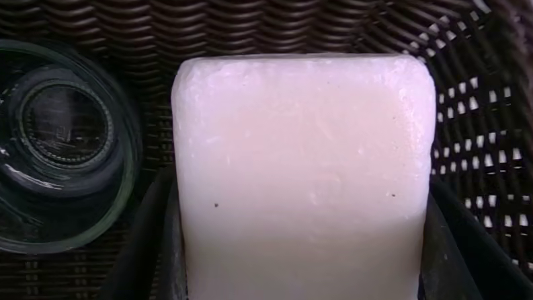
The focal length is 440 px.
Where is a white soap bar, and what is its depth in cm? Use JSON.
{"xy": [304, 129], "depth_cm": 10.3}
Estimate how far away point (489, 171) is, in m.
0.164
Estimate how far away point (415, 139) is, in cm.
10.5
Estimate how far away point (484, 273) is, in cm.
9.6
